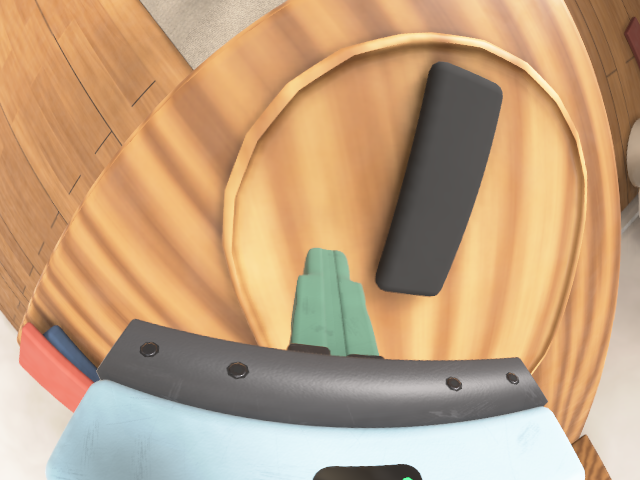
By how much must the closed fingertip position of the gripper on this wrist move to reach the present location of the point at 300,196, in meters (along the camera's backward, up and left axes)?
(-0.022, 0.040, 0.014)

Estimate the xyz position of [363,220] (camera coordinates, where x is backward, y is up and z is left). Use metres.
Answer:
(-0.181, 0.012, -0.028)

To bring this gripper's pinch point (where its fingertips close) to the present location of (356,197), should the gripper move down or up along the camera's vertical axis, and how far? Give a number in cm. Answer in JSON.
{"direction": "up", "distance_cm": 4.0}

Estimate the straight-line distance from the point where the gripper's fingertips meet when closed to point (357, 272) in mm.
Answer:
51

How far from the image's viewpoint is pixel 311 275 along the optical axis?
12.0 cm

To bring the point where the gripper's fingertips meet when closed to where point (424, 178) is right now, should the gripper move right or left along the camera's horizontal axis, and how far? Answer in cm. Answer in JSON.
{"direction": "right", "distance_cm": 5.6}

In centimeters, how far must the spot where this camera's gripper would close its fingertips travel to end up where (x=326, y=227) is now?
3.7

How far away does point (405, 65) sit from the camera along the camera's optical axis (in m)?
0.142

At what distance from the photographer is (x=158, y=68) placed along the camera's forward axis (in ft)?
2.451

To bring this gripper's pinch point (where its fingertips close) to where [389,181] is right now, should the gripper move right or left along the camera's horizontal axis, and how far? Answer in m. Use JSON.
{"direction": "right", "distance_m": 0.040}

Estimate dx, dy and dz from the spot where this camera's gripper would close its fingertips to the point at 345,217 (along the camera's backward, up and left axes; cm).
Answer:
(-2.8, 2.8, -1.4)

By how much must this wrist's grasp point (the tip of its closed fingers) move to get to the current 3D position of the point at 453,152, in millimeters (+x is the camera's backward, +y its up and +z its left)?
(6, 63, -73)

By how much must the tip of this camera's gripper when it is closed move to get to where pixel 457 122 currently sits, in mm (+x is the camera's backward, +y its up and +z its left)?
(14, 79, -74)

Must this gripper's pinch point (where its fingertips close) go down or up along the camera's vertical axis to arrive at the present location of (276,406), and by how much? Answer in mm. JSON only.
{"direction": "down", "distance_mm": 18}

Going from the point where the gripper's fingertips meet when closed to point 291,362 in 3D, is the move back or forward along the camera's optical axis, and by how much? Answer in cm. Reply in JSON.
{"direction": "back", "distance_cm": 9.2}

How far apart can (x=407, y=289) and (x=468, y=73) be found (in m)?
0.140

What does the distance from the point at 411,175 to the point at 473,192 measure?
1.64 inches

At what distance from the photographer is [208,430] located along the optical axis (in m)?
0.039

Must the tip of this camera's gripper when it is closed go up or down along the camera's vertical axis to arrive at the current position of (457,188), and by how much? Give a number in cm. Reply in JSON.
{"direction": "up", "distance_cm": 4.4}

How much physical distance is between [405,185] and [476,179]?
45mm
